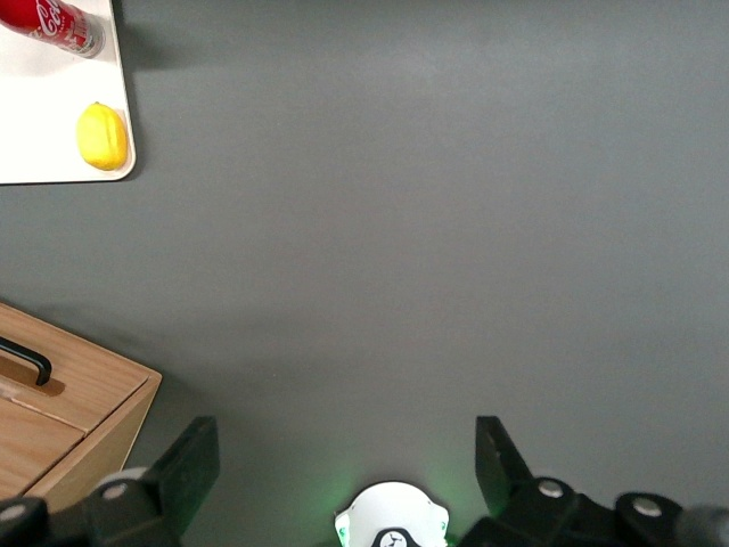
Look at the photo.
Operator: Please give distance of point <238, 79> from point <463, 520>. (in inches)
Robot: 31.8 inches
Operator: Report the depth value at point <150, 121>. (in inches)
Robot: 23.4 inches
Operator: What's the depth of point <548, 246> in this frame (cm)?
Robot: 66.2 centimetres
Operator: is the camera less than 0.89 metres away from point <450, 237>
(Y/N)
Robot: Y
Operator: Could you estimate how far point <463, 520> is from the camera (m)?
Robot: 0.783 metres
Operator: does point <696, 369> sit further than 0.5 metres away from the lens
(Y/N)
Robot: Y
